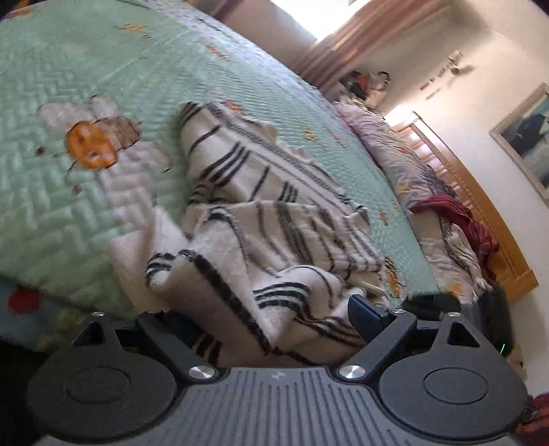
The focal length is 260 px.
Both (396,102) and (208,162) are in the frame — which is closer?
(208,162)

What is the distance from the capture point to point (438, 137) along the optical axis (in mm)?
1653

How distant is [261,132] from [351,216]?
0.22 m

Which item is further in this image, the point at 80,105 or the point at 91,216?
the point at 80,105

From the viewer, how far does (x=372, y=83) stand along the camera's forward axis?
7.424ft

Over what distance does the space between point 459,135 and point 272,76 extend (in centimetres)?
166.9

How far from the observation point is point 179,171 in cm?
25.3

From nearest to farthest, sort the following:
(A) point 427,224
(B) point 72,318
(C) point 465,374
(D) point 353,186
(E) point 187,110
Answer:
(C) point 465,374 → (B) point 72,318 → (E) point 187,110 → (D) point 353,186 → (A) point 427,224

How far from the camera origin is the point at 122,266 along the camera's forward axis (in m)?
0.15

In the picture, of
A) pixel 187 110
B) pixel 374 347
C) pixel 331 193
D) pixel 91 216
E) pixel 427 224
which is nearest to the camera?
pixel 374 347

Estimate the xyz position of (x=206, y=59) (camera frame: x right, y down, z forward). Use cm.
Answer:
(-18.6, -46.7, 53.6)

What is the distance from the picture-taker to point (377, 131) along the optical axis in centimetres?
152.5

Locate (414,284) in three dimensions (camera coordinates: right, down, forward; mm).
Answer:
(385, 132, 641)

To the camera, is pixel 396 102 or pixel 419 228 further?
pixel 396 102

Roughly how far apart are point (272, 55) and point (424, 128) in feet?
5.26

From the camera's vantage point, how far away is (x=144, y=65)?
1.074 ft

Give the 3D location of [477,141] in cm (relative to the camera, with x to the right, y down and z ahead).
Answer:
(158.0, -75.6, 146.4)

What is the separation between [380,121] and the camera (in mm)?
1634

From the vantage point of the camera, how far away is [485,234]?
99.4 cm

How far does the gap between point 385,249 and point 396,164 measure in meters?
0.93

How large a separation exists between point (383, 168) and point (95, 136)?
1.45 m

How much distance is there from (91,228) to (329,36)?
2757 millimetres

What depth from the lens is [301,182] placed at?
0.42m
